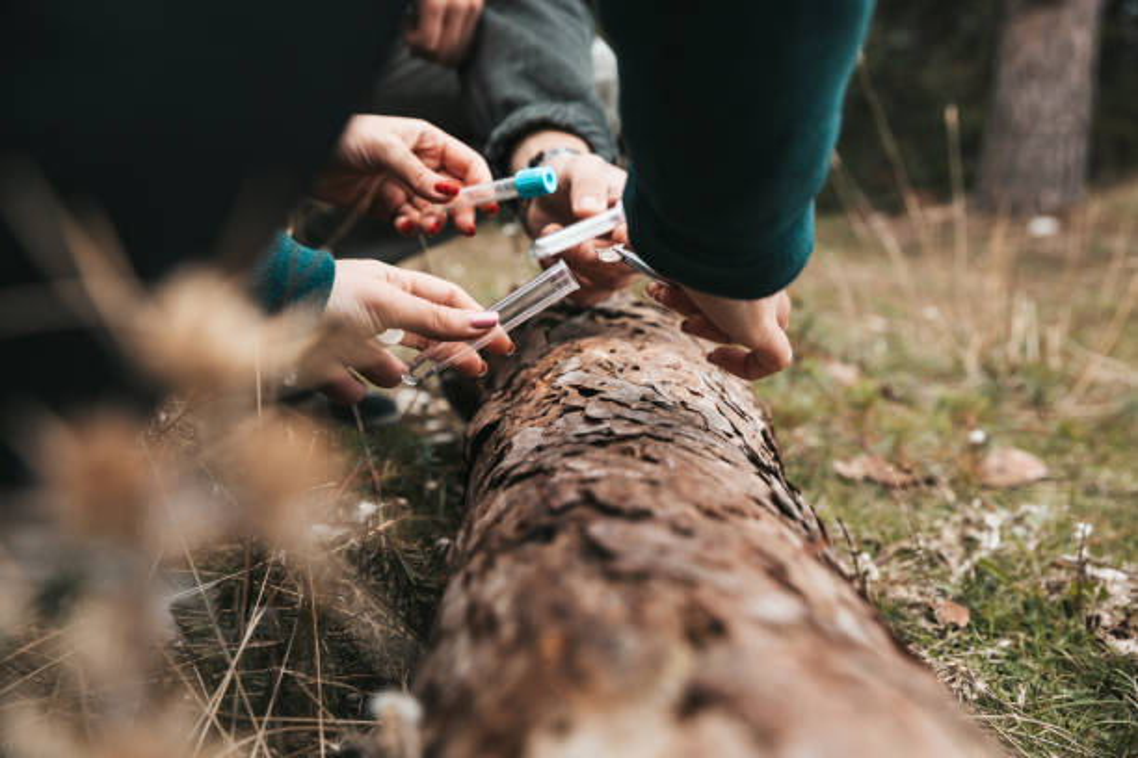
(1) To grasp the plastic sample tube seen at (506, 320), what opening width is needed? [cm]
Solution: 1.6
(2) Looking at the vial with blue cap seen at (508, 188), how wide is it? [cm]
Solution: 1.4
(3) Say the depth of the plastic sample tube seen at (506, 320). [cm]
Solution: 54.7
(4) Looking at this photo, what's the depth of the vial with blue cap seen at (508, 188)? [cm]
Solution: 57.0
